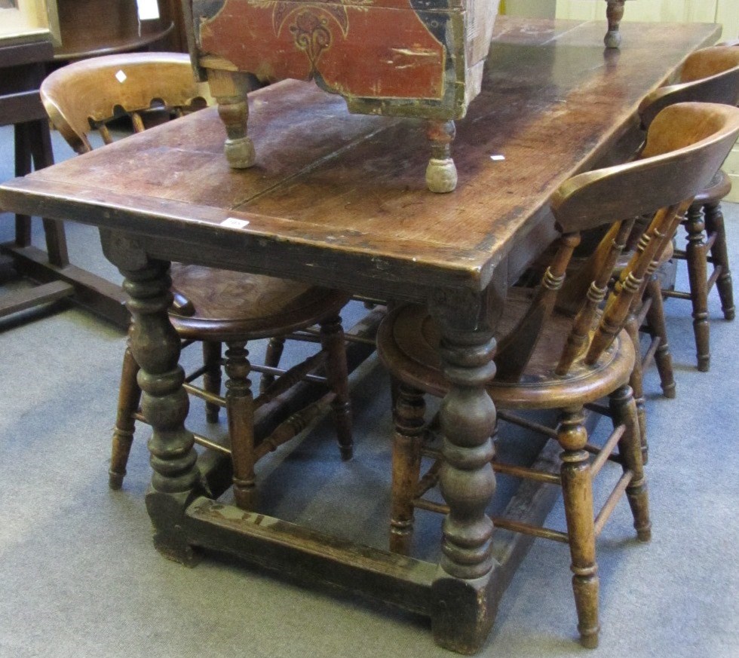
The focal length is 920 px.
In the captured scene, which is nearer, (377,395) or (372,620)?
(372,620)

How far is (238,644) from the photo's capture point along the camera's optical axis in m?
1.78

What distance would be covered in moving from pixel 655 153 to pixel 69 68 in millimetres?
1312

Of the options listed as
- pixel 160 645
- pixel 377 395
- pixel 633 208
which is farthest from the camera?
pixel 377 395

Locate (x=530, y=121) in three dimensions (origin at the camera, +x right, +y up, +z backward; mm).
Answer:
(329, 424, -1887)

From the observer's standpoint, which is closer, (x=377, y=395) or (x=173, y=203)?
(x=173, y=203)

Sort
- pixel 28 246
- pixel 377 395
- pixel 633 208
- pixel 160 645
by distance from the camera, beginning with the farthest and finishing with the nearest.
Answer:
pixel 28 246 > pixel 377 395 > pixel 160 645 > pixel 633 208

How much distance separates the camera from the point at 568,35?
2738 mm

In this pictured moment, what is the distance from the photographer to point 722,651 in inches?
67.6

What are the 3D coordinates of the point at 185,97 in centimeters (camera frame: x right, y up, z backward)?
(-45, 57, -228)

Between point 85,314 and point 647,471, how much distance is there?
1.93 meters

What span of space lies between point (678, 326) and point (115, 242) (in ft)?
6.26

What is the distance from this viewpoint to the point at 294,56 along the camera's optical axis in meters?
1.50

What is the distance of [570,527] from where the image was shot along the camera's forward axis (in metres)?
1.70

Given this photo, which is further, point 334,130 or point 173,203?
point 334,130

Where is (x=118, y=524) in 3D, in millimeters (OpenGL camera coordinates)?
(-578, -450, -2127)

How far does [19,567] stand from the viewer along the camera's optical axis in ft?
6.58

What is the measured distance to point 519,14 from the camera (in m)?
4.55

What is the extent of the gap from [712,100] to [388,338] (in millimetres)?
890

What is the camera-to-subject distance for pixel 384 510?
214cm

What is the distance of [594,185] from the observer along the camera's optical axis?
53.6 inches

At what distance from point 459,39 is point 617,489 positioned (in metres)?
0.96

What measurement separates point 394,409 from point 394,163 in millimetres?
517
